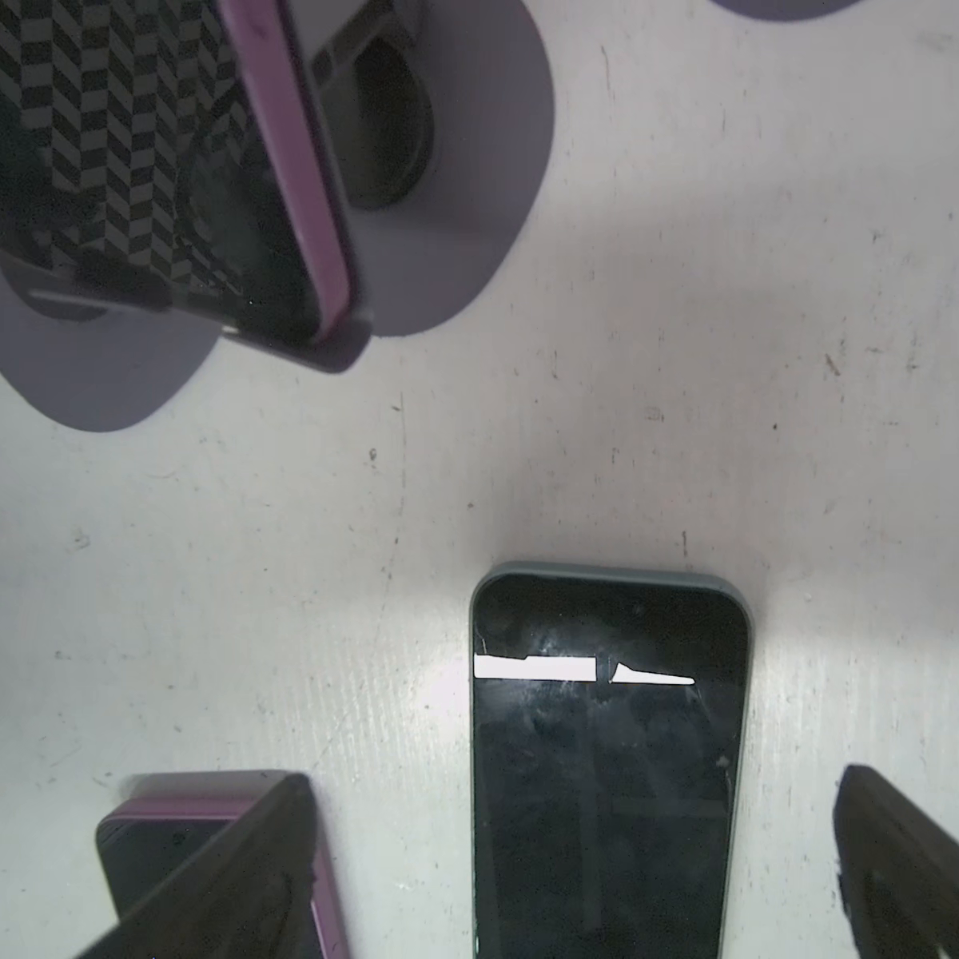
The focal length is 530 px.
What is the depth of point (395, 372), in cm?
13.8
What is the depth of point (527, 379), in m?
0.14
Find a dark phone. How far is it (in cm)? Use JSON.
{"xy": [609, 657], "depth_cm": 13.7}
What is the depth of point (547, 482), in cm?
13.8
